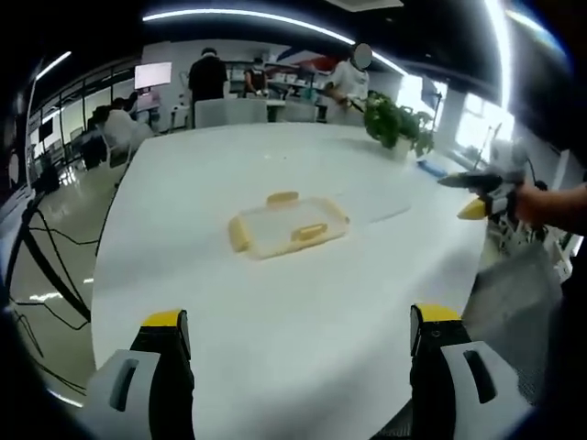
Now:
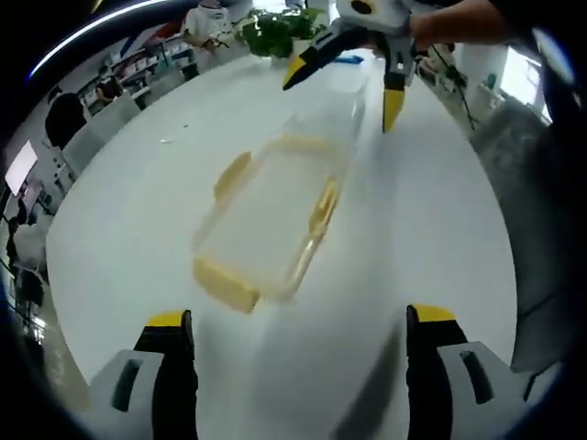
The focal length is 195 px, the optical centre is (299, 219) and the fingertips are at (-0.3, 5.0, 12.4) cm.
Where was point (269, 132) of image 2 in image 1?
[324, 192]
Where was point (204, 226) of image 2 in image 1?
[252, 209]
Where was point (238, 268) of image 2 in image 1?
[249, 233]
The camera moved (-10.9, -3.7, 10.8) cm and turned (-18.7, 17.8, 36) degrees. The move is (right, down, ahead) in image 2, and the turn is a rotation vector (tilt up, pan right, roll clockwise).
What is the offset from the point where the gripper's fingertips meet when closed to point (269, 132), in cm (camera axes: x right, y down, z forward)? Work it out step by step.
Same point in image 1: (324, 192)
Lens distortion: small
Corrected for the turn = (324, 192) rotated by (18.7, -17.8, -36) degrees = (220, 133)
Shift in x = 220 - 269 = -49 px
Pixels from centre = 220 - 299 = -79 px
Depth = (focal length * move right - pixels from centre * move ahead) / shift = (195 * (-10.9) - (-79) * 10.8) / (-49) = (-2125.5 - (-853.2)) / (-49) = -1272.3 / (-49) = 26.0 cm
Right of the camera: about -4.4 cm
Down from the camera: about -12.6 cm
Offset = (right, down, depth) - fingertips = (-4.4, -12.6, 26.0) - (-0.3, 5.0, 12.4) = (-4.1, -17.6, 13.6) cm
If I closed now, would that point be between the fingertips? no
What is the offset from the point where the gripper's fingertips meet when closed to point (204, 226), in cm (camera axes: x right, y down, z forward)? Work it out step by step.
Same point in image 1: (252, 209)
Lens distortion: too large to triangulate
Estimated depth: about 18.0 cm
Right of the camera: about -9.5 cm
Down from the camera: about 0.8 cm
Offset = (right, down, depth) - fingertips = (-9.5, 0.8, 18.0) - (-0.3, 5.0, 12.4) = (-9.2, -4.2, 5.6) cm
If I closed now, would that point be between the fingertips? no
